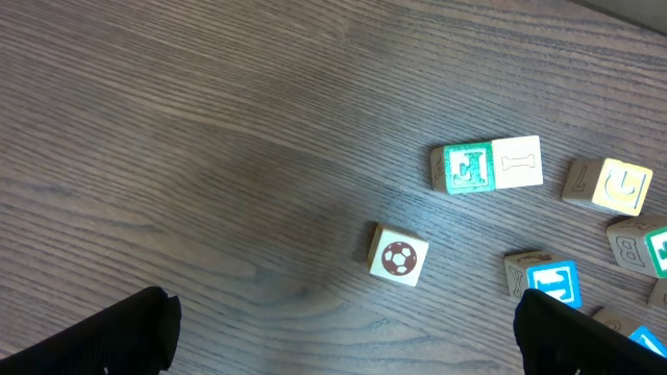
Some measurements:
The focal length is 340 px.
[request] Say how far the tool tip is from the ball-marked cube @ (397, 255).
Options: 12.3 centimetres | 52.7 centimetres | 25.4 centimetres | 5.9 centimetres
[reply] 12.3 centimetres
[request] Does the green-faced cube @ (462, 161) lie left or right of the jaws?
Options: left | right
[reply] right
[request] Compute the depth of the green-faced cube @ (462, 161) in camera coordinates.
Options: 20.9 centimetres | 31.8 centimetres
[reply] 20.9 centimetres
